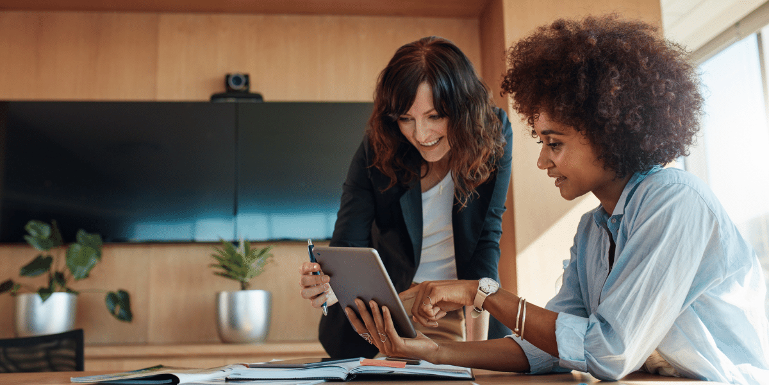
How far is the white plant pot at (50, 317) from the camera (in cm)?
274.6
